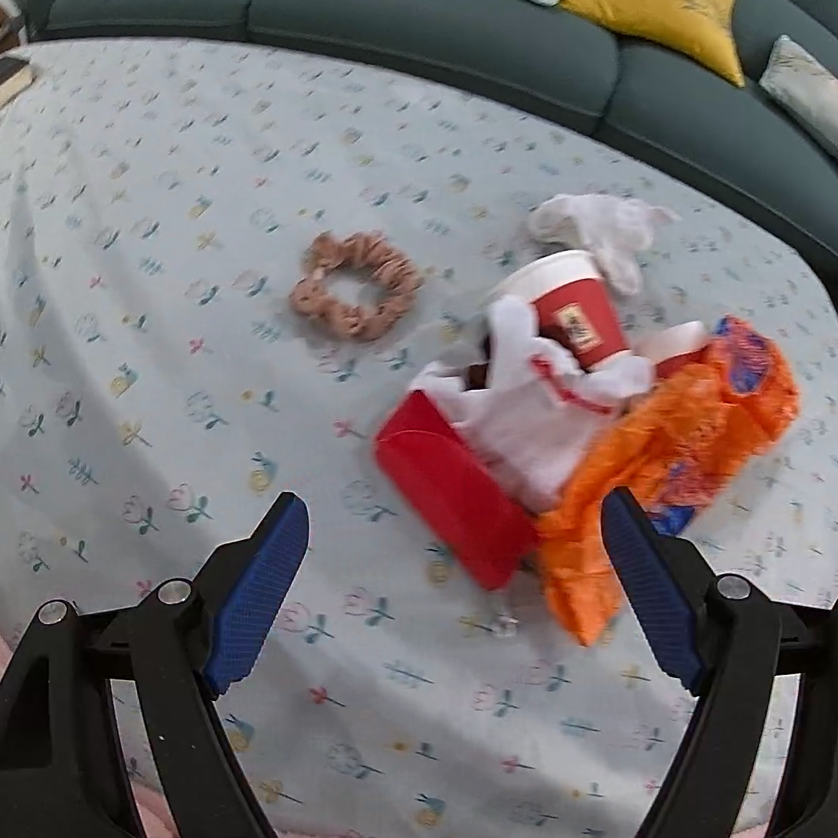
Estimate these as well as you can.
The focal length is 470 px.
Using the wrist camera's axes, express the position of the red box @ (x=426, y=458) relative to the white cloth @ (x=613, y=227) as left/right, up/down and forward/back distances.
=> Left by 124 millimeters, down by 138 millimeters, back by 94 millimeters
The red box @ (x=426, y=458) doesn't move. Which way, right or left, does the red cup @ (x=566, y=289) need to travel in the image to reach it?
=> Left
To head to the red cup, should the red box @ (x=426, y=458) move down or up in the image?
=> Up
